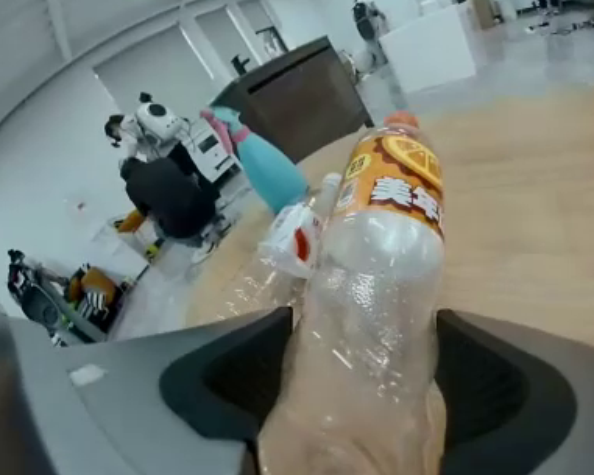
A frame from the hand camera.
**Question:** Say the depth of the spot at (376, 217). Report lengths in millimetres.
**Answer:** 90 millimetres

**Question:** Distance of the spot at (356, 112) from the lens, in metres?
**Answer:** 1.395 metres

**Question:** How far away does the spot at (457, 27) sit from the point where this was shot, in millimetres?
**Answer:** 1038 millimetres

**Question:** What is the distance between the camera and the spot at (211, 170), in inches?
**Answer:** 129.5 inches

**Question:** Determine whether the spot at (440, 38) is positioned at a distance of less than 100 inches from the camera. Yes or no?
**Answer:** yes

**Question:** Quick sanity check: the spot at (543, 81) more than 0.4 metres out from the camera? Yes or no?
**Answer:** yes

